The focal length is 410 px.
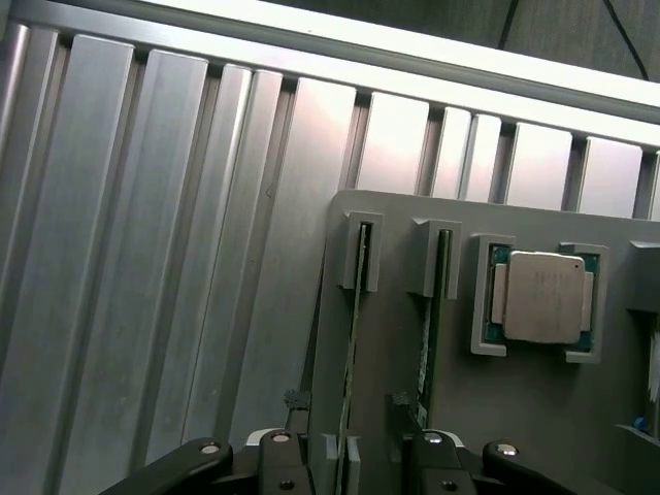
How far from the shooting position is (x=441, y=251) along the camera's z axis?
7.13 inches

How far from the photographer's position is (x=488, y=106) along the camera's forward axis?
0.712ft

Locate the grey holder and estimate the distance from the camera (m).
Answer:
(515, 411), 0.204 m

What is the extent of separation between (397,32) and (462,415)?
202 mm

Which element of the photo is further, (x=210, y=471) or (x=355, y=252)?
(x=355, y=252)

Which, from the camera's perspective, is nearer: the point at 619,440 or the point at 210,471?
the point at 210,471

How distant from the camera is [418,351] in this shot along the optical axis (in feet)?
0.67

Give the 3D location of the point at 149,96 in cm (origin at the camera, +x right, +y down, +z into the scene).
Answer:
(-9.4, -8.1, 21.0)

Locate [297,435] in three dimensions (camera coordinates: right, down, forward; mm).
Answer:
(-8, 49, 107)

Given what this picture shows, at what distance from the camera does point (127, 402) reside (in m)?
0.20

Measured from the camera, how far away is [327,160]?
8.35 inches

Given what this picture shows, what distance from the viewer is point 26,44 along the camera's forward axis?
0.682 feet

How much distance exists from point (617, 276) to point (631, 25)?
133.9cm

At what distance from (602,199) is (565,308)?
7.0cm

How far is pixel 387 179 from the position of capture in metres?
0.21

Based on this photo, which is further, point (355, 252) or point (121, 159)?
point (121, 159)

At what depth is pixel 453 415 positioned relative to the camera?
20.3 cm

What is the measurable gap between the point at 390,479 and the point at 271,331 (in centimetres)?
9.4
